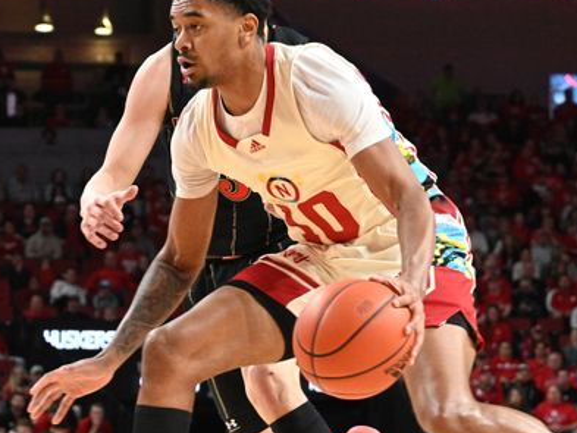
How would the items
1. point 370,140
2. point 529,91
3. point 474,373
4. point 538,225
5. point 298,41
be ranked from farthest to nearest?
point 529,91, point 538,225, point 474,373, point 298,41, point 370,140

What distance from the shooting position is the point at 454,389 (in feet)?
14.1

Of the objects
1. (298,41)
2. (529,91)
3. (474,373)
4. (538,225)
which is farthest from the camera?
(529,91)

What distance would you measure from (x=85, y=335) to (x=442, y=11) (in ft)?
37.4

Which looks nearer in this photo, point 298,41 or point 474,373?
point 298,41

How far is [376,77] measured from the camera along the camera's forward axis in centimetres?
2451

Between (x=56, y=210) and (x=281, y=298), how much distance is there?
1568 cm

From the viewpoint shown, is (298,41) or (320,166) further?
(298,41)

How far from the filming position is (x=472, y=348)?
14.7ft

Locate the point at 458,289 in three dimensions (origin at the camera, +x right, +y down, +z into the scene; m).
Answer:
(0.45, 0.20, 4.52)

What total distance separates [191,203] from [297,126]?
496mm

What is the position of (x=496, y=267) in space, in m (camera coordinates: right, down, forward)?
(2.26, 0.56, 18.36)

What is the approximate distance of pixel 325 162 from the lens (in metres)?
4.41

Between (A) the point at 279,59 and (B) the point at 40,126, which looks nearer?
(A) the point at 279,59

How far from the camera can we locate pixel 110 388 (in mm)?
15761

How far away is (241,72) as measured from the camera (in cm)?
428

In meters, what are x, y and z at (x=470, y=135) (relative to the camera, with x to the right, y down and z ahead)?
(2.44, -1.08, 22.78)

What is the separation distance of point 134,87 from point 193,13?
83 centimetres

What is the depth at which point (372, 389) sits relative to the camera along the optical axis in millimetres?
3925

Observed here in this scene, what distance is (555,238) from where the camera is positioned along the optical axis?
1946 cm

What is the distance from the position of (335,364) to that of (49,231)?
15461 millimetres

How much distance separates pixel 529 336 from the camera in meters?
17.2

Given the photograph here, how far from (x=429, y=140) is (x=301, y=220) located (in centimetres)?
1803
